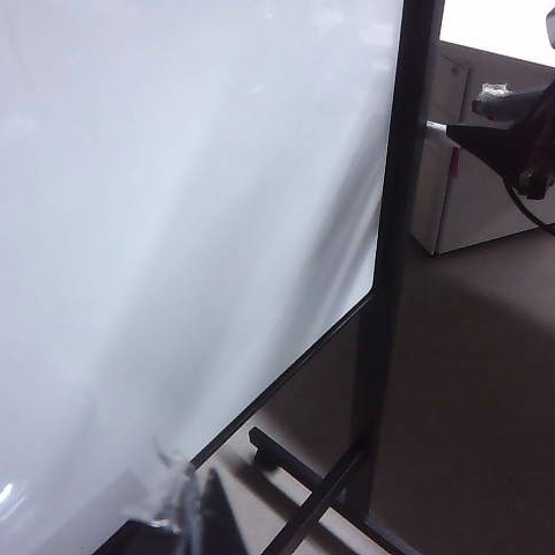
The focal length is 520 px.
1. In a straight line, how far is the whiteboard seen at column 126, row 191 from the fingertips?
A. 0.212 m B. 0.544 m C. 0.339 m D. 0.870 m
A
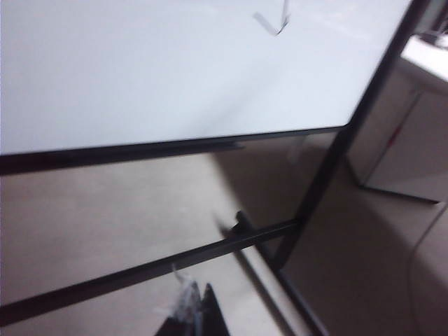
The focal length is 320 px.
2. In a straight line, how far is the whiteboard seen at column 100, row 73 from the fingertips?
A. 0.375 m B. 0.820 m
A
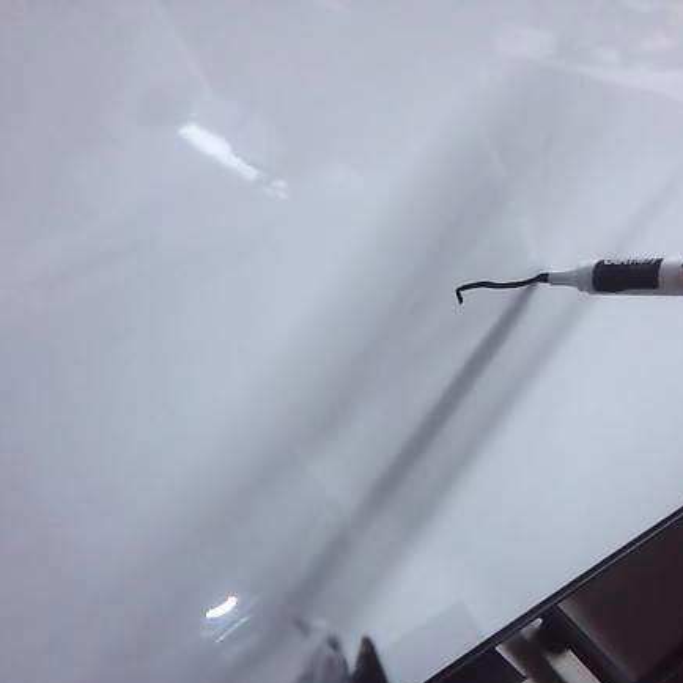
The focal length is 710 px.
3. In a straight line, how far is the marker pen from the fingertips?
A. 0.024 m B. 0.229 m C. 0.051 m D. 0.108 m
B
